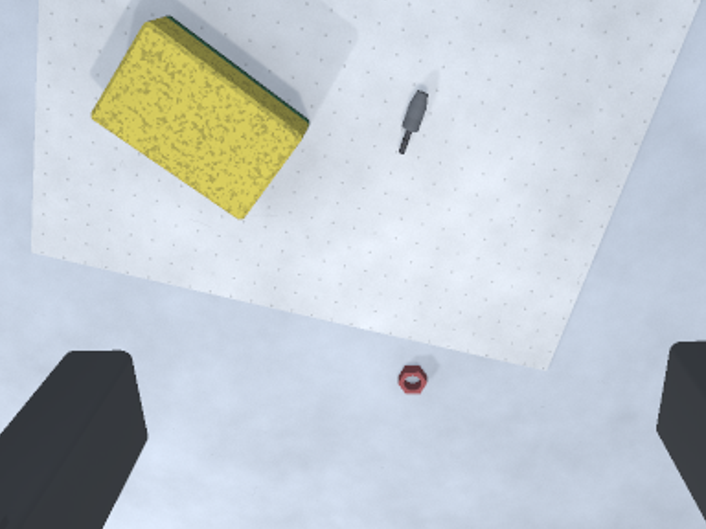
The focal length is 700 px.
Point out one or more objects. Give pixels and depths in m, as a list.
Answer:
- sponge [199, 116]: 0.345 m
- nut [412, 386]: 0.439 m
- plug [414, 118]: 0.361 m

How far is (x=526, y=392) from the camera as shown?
0.439 m

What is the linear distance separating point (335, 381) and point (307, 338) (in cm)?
3.5

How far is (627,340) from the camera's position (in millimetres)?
418

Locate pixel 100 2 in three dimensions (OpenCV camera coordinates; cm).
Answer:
(-12.5, -13.1, 35.9)

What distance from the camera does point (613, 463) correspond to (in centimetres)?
45.8

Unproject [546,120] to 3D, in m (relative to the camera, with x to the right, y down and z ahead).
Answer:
(0.103, -0.077, 0.364)

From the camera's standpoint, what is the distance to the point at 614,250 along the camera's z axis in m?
0.394

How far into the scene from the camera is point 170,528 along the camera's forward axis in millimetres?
510

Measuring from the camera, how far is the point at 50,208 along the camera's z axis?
40.9 centimetres

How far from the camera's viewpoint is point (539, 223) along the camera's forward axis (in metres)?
0.389

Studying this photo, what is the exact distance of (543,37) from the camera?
34.7 cm
